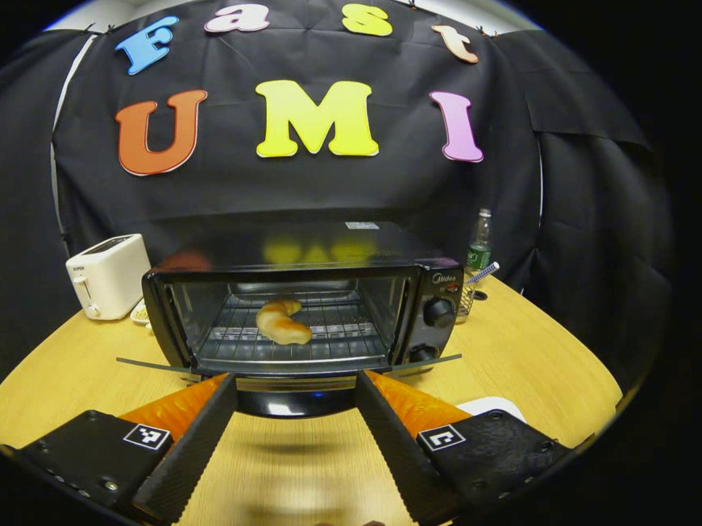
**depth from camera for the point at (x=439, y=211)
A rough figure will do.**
It's about 76 cm away.

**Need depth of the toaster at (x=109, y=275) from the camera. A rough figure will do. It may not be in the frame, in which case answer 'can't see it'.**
I'd say 33 cm.

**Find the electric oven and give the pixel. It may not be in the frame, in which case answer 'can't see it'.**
(x=433, y=295)

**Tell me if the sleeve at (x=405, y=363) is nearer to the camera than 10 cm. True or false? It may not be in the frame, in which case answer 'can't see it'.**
can't see it

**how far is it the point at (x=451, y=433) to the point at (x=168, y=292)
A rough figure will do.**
26 cm

